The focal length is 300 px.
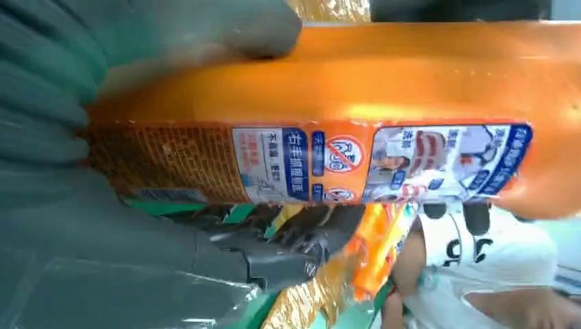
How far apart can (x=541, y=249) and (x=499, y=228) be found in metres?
0.085

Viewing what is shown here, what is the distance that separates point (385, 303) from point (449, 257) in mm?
239

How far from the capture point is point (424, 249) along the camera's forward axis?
0.702 meters

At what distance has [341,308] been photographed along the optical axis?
564mm

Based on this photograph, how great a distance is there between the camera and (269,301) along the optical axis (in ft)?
1.222

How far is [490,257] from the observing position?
0.663 meters

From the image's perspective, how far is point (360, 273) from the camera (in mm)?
536

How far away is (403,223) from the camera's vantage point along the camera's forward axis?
0.580m

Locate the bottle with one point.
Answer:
(384, 76)

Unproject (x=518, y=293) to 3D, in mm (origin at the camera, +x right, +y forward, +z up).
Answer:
(516, 666, -287)

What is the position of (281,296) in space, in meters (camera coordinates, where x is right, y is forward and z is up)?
(-0.013, 0.381, -0.168)

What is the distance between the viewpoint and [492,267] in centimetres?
67.2

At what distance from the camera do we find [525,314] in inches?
24.85
